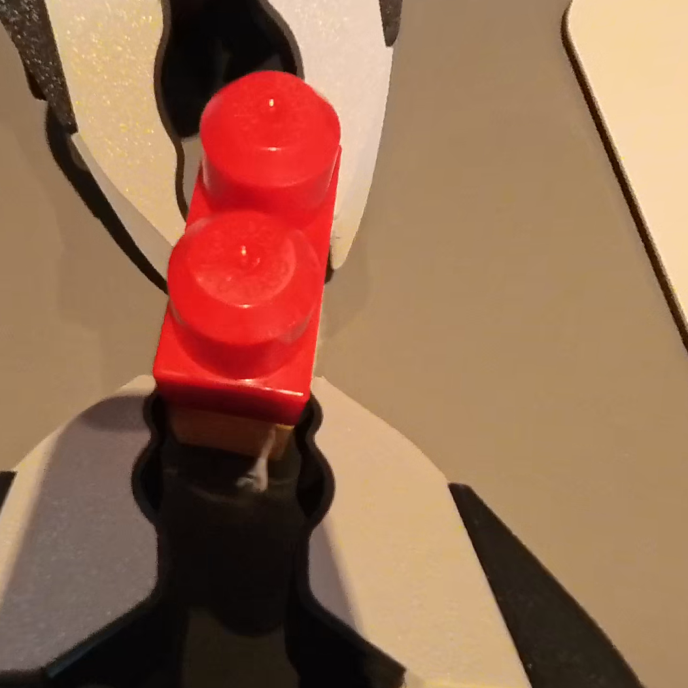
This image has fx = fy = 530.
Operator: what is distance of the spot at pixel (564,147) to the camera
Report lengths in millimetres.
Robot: 220 mm
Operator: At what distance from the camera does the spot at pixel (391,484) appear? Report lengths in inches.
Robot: 3.7 in
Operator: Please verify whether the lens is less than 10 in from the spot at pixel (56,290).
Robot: Yes
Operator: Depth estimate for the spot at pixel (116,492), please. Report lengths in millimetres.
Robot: 80 mm
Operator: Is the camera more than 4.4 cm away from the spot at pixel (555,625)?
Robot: Yes
